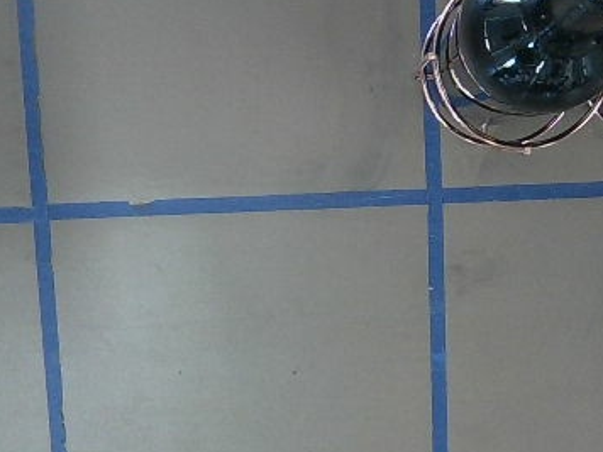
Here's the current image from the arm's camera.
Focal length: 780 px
Query: Let me know the depth of the spot at pixel x=156, y=227. (Unit: cm) Roughly is fine.
Result: 50 cm.
Query: Let me know the depth of the spot at pixel x=27, y=110. (Unit: cm) Roughly is fine.
Result: 50 cm.
Query: Let me know the depth of the spot at pixel x=466, y=420. (Unit: cm) Roughly is fine.
Result: 50 cm.
Query: Let me know the depth of the spot at pixel x=600, y=207. (Unit: cm) Roughly is fine.
Result: 48 cm.
Query: Let me know the depth of the spot at pixel x=22, y=102. (Unit: cm) Roughly is fine.
Result: 49 cm.
Query: Let me know the depth of the spot at pixel x=287, y=273. (Unit: cm) Roughly is fine.
Result: 50 cm.
Query: the depth at the spot at pixel x=119, y=171 (cm)? Roughly is fine.
Result: 50 cm.
